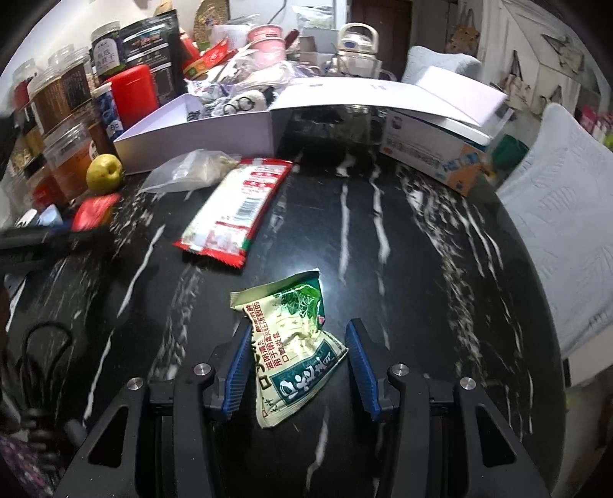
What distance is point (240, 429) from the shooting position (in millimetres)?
94

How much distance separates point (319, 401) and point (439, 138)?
0.255 m

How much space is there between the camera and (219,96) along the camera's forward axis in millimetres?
287

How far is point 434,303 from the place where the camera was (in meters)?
0.136

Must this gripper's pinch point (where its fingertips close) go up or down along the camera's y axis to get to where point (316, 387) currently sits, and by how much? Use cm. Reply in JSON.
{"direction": "down", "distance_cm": 2.5}

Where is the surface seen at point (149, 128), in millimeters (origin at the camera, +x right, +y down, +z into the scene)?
(-244, -212, 276)

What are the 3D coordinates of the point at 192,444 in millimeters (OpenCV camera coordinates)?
(-28, 47, 42)

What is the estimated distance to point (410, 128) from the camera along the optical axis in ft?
0.681

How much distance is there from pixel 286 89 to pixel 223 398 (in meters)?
0.335

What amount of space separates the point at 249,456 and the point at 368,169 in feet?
0.862

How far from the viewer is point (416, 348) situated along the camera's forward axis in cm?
11.9

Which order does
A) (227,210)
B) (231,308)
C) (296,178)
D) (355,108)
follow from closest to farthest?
(231,308), (227,210), (296,178), (355,108)

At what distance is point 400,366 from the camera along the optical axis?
0.075 meters

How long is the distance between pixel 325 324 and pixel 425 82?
0.414m

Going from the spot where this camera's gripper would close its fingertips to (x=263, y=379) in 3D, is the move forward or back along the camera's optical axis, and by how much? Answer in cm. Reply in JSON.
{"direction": "back", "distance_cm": 2.9}

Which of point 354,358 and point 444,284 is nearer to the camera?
point 354,358

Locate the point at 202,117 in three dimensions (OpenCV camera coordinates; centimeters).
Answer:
(-15.2, -22.1, 29.1)

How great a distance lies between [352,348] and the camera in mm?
103

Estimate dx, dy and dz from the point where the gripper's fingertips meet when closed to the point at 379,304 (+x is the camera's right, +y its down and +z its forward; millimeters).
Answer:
(46, -10, 8)

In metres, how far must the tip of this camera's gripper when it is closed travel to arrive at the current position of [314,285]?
0.025

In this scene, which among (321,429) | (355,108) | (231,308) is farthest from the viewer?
(355,108)

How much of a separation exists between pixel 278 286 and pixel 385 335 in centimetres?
6.8

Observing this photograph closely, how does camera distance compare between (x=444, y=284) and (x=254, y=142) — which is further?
(x=254, y=142)

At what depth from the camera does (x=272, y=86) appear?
0.822 ft

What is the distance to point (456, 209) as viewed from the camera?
19.6 centimetres

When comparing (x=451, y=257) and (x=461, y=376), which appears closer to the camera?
(x=461, y=376)

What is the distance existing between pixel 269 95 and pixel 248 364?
0.279 metres
